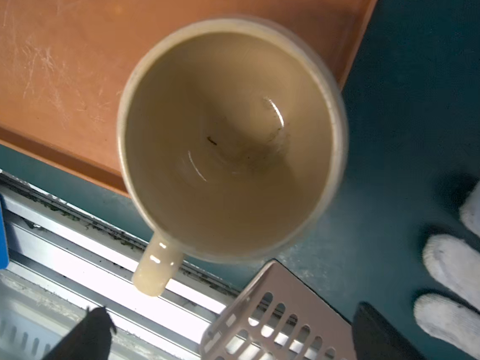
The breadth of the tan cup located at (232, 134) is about 3.3 inches.
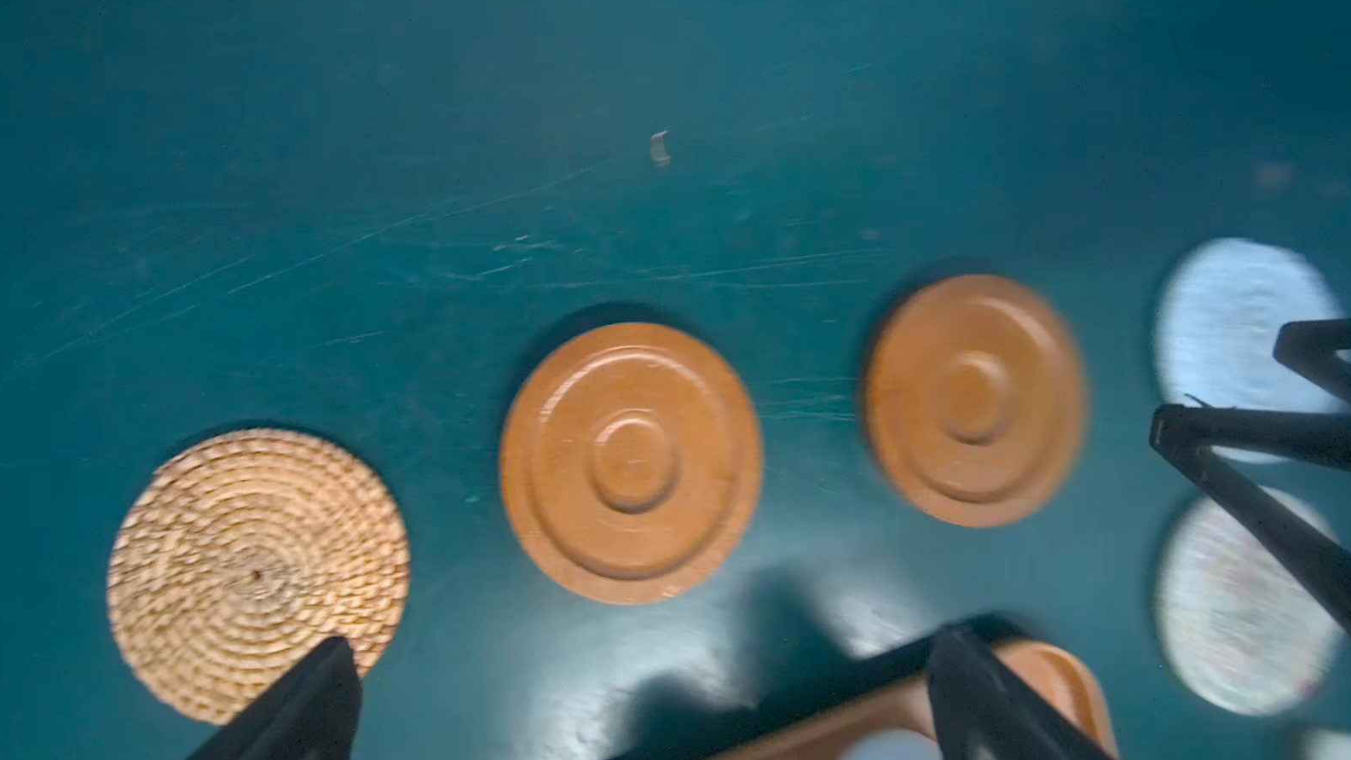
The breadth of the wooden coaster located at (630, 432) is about 4.3 inches.
